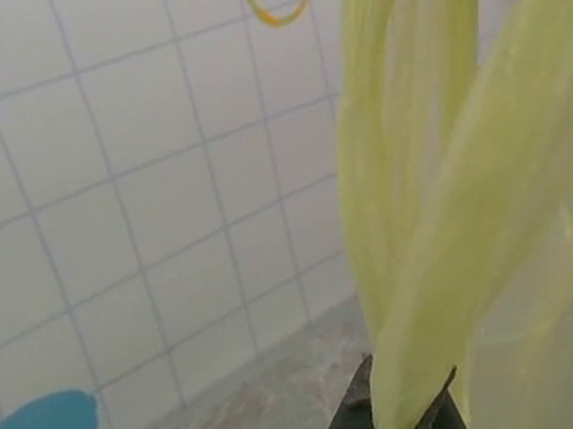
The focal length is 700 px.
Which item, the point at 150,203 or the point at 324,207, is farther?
the point at 324,207

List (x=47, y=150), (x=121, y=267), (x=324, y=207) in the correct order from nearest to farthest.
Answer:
1. (x=47, y=150)
2. (x=121, y=267)
3. (x=324, y=207)

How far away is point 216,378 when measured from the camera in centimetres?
64.5

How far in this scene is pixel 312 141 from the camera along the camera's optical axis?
65.2 cm

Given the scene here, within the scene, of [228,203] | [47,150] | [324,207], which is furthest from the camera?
[324,207]

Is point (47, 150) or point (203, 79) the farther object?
point (203, 79)

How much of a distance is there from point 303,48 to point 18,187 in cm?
26.3

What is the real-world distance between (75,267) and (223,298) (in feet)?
0.44

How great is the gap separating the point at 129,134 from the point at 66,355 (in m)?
0.17

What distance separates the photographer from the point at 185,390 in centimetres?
62.9

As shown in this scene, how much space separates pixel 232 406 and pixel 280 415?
4.5 centimetres

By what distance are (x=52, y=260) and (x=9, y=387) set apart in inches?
3.72

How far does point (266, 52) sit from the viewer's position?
603mm

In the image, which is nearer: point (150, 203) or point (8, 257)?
point (8, 257)

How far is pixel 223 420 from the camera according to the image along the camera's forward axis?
56.8cm

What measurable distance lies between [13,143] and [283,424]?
28.2cm

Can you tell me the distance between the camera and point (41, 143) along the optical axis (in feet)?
1.70

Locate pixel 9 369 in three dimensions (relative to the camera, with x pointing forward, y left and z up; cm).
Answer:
(54.1, 19.5, -10.9)

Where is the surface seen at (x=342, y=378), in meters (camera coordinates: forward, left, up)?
(0.577, -0.047, -0.131)

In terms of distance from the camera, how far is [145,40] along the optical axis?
21.38 inches

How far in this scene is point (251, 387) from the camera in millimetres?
597

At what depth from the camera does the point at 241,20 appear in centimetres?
58.4

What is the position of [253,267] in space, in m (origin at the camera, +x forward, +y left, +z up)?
(0.643, 0.027, -0.047)
